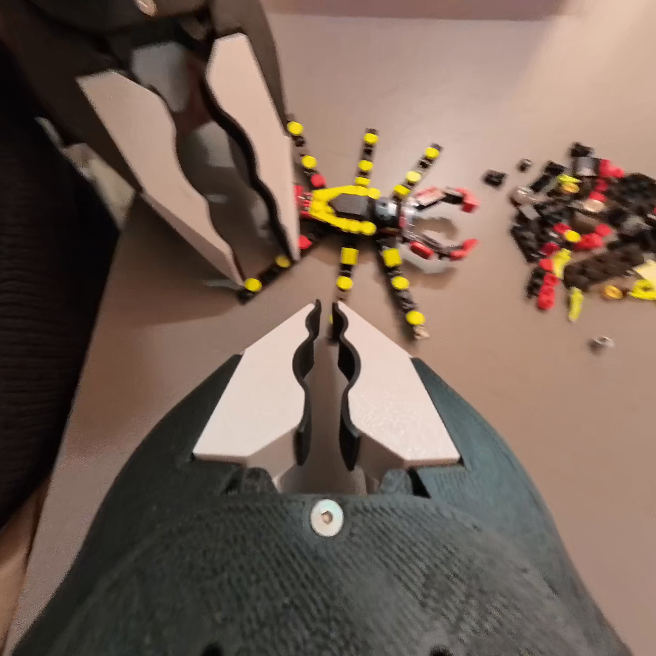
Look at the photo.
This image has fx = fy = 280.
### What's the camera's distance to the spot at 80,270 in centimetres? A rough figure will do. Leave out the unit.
17

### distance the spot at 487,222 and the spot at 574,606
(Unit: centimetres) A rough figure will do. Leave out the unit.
20

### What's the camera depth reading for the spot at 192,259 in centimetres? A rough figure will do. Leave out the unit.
18

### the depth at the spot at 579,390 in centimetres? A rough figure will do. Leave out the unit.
16

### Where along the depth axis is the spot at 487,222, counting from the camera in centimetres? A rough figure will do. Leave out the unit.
19

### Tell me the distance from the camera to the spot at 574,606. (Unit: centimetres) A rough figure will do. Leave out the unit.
4

